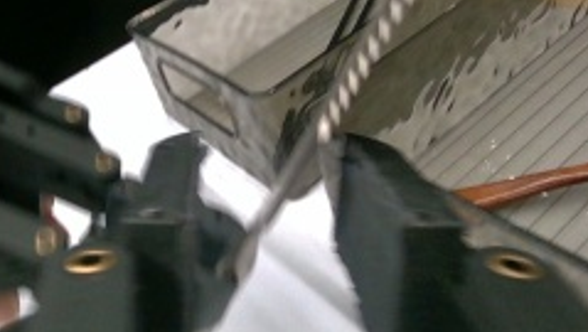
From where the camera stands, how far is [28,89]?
157 millimetres

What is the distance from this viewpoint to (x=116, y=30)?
1.093 metres

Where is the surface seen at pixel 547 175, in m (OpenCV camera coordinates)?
(0.113, 0.004, 0.262)

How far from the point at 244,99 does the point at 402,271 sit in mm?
196

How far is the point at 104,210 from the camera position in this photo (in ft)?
0.505

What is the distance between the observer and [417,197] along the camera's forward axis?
80 millimetres

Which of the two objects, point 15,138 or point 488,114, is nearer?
point 15,138

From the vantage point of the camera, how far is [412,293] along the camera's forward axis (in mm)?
76

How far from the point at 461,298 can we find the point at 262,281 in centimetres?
20.8

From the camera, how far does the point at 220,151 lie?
34.5 cm

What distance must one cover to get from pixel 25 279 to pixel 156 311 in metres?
0.063

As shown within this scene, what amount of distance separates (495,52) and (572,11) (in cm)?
7.9

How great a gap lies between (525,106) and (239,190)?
169mm

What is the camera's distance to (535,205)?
26.8 cm

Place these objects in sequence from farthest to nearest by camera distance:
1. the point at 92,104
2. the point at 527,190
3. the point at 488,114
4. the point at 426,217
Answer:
1. the point at 92,104
2. the point at 488,114
3. the point at 527,190
4. the point at 426,217

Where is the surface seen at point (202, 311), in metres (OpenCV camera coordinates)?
(-0.022, 0.035, 0.130)

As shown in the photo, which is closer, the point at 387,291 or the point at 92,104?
the point at 387,291

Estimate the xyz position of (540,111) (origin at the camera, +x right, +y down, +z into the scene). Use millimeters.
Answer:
(133, -30, 315)

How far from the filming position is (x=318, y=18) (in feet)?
1.475

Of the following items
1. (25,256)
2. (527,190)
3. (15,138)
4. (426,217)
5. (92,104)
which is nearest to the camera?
(426,217)

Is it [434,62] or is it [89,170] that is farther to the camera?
[434,62]

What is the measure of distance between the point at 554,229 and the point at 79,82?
395 mm

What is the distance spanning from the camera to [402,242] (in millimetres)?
74
